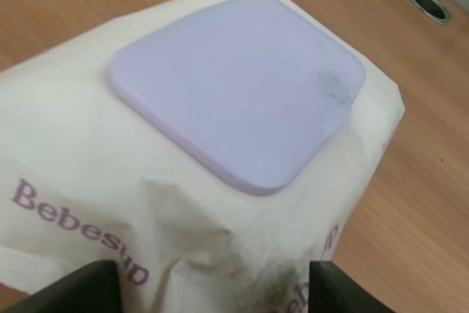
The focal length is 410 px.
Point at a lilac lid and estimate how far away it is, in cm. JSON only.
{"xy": [247, 86], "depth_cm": 14.1}
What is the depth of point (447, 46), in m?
0.48
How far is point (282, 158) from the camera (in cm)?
13.5
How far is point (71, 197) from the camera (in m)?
0.12
